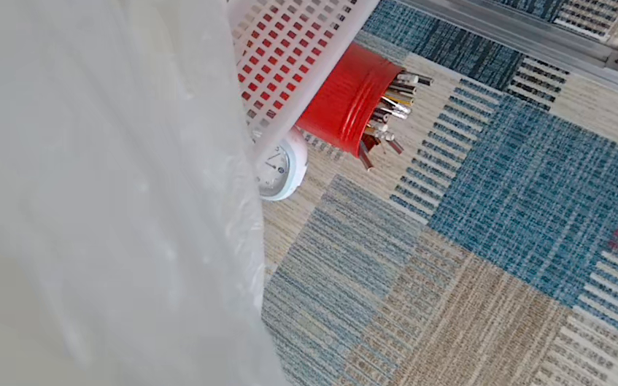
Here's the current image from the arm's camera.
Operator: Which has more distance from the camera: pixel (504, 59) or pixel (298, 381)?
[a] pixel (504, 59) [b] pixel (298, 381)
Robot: [a]
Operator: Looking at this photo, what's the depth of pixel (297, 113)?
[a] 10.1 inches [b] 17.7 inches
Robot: [b]
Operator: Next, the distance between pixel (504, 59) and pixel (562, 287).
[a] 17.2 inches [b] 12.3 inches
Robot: [b]
